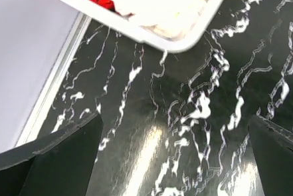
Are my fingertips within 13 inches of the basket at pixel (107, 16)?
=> Yes
